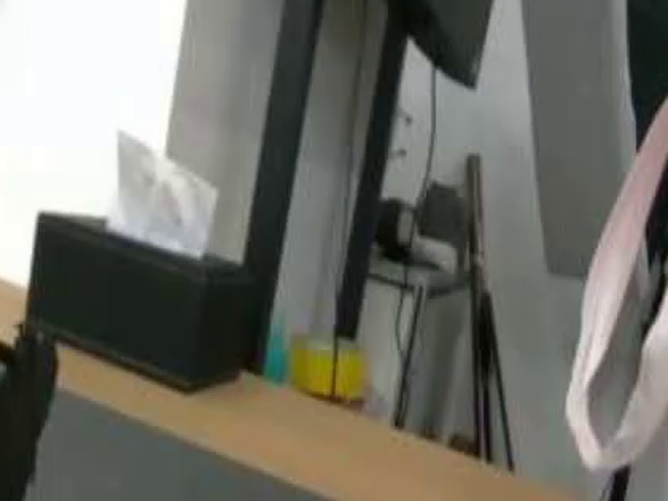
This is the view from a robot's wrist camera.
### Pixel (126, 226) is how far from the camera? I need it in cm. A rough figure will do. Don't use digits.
eighty-two centimetres

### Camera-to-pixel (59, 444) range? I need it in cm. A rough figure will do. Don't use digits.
fifty-five centimetres

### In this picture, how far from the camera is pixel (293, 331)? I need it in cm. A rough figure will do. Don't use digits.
one hundred twenty-six centimetres

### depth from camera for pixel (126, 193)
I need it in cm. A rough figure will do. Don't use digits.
eighty-one centimetres

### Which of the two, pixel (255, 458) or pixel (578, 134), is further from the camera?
pixel (578, 134)

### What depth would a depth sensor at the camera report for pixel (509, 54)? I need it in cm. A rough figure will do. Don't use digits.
three hundred three centimetres

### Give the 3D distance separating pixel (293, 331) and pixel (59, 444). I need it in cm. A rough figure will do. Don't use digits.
seventy-two centimetres

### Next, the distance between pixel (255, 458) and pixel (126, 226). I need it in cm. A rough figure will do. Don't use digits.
twenty-eight centimetres

